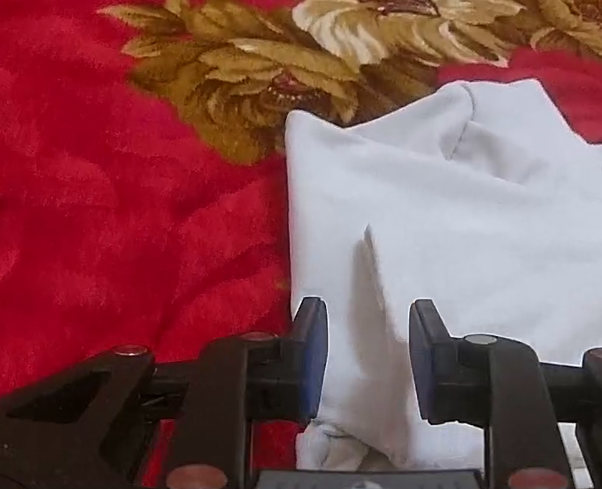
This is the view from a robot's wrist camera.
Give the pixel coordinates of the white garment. (582, 242)
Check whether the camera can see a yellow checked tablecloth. No
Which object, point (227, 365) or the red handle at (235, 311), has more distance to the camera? The camera can't see the red handle from here.
